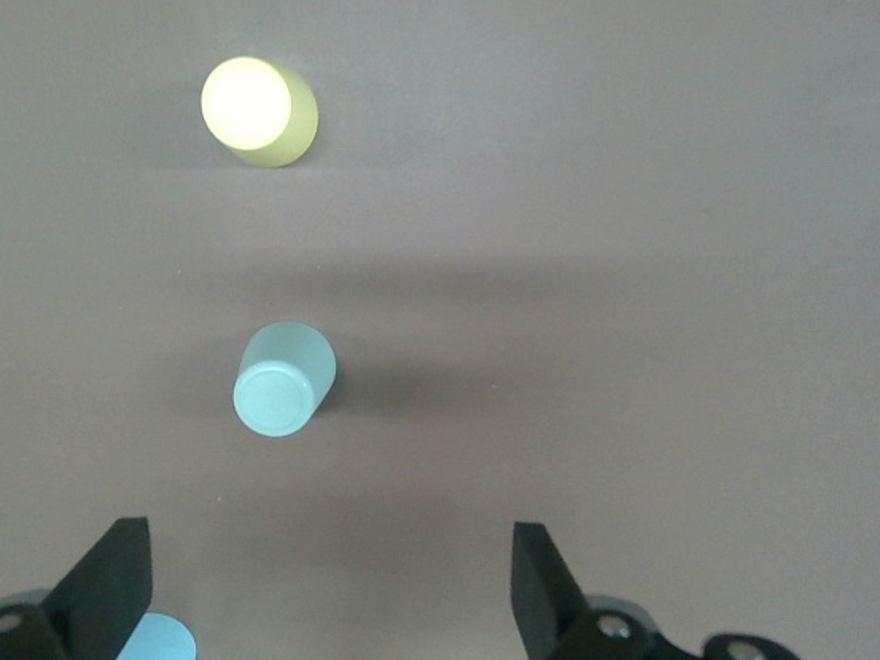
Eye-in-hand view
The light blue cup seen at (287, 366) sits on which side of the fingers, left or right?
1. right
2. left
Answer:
2.
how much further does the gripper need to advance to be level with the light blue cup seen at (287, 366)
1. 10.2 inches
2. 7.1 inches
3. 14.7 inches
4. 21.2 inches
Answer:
1.
